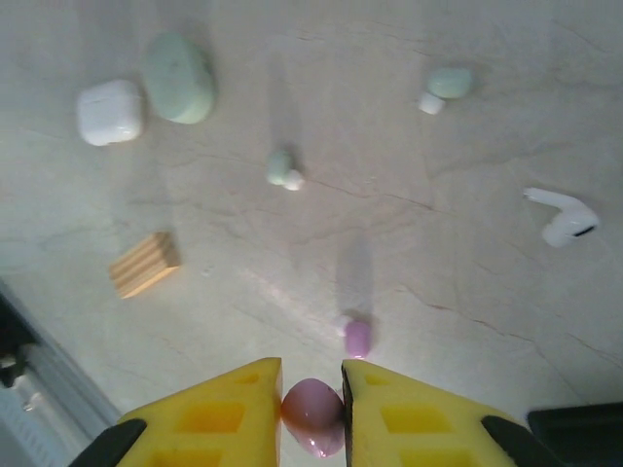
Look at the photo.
1. Suppose a robot drags the tan ridged block near (152,260) a little to the right. Relative to the image, is that away from the centre or toward the centre?
toward the centre
2. Going by the picture, should the white stemmed earbud near (576,219) be shifted left or right to make it more off-centre?
right
3. After turning the image a quarter turn clockwise, would the white stemmed earbud near (576,219) sit above or below the tan ridged block near (152,260)?
below
